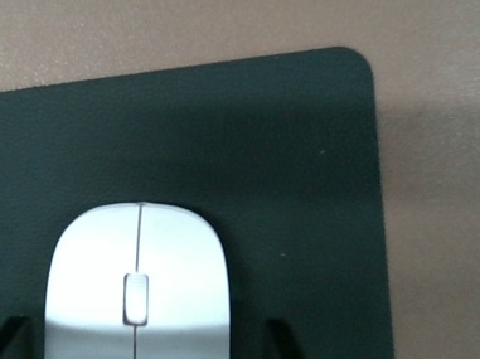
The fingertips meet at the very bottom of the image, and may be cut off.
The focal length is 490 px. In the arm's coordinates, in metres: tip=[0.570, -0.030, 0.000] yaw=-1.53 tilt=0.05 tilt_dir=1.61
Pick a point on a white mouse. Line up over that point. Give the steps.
White mouse: at (139, 294)
Where the gripper would land: (147, 355)
Offset right in the picture ≈ 0.000 m
Offset up in the picture ≈ 0.027 m
Picture right, in the arm's axes = (cos(yaw), sin(yaw)) = (cos(-1.53), sin(-1.53)) = (0.041, -0.999)
Picture up, in the arm's axes = (-sin(yaw), cos(yaw)) = (0.999, 0.041)
Move = offset right × picture right + offset up × picture up = 0.000 × (0.041, -0.999) + 0.027 × (0.999, 0.041) = (0.027, 0.001) m
Target = tip + move = (0.570, -0.030) + (0.027, 0.001) = (0.597, -0.029) m
Length of the move = √(0.027² + 0.001²) = 0.027 m
Lined up before the move (within 0.02 m)? 0.027 ≥ 0.02, so no
